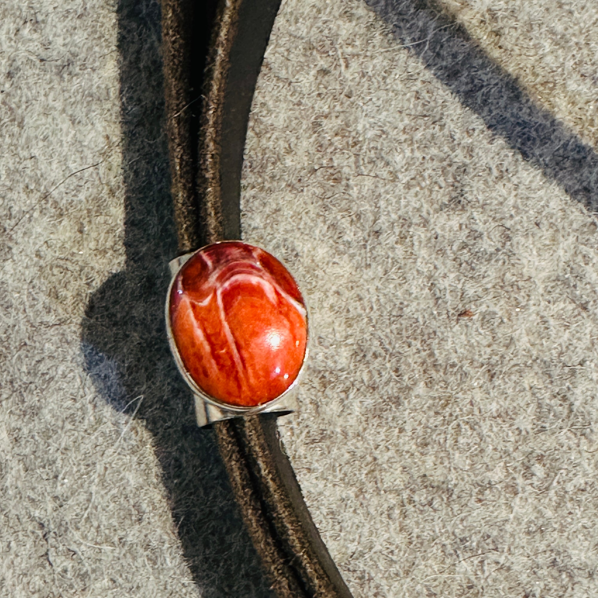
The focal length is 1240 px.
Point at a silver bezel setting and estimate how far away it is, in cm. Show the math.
Position in the image: (214, 404)
Opposite edges: (169, 262), (254, 413)
Size in the image = √((254 - 169)² + (413 - 262)²) = 173 px
Actual size ≈ 1.9 cm
Distance from the camera = focal length · actual size / size in the image = 1240 · 1.9 / 173 = 13.6 cm
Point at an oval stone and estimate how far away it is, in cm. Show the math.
Position in the image: (238, 323)
Opposite edges: (215, 243), (262, 403)
Size in the image = √((262 - 215)² + (403 - 243)²) = 167 px
Actual size ≈ 1.8 cm
Distance from the camera = focal length · actual size / size in the image = 1240 · 1.8 / 167 = 13.4 cm
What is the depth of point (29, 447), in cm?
15.7
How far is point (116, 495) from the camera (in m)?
0.156
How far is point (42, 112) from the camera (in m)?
0.159
